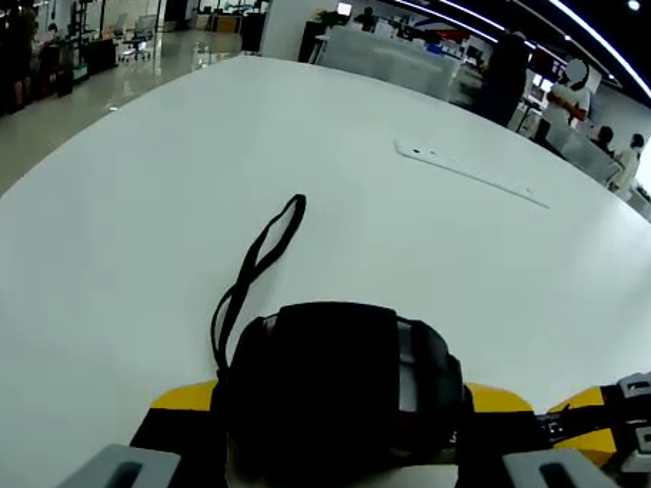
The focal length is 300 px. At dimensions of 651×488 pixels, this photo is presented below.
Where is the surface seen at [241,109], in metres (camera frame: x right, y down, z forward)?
(-0.130, -0.204, 0.413)

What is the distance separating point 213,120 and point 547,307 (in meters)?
0.45

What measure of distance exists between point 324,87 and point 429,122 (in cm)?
24.2

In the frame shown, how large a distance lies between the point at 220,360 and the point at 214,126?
0.31 metres

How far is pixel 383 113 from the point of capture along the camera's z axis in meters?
0.55

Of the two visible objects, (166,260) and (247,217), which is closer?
(166,260)

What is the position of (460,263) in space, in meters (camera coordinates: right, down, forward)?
(0.118, 0.017, 0.246)

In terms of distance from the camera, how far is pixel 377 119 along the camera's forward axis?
50.5 cm

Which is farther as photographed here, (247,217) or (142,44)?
(142,44)

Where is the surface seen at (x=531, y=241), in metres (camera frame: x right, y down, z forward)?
(0.253, -0.004, 0.308)

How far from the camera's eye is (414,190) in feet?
1.07

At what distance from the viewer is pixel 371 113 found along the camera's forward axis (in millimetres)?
523

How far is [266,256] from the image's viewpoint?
204 mm

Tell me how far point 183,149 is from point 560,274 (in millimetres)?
456

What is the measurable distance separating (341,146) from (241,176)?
15.3cm

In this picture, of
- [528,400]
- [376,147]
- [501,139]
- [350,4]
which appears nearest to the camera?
[528,400]

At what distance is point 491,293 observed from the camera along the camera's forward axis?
0.23 m

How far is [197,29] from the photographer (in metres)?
4.29

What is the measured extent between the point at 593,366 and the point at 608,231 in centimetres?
51.5

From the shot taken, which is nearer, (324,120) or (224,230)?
(224,230)

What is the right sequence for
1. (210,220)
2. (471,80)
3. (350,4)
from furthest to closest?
(350,4) > (471,80) > (210,220)

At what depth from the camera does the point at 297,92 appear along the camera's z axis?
539 mm

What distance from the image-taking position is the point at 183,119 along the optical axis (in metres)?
0.36
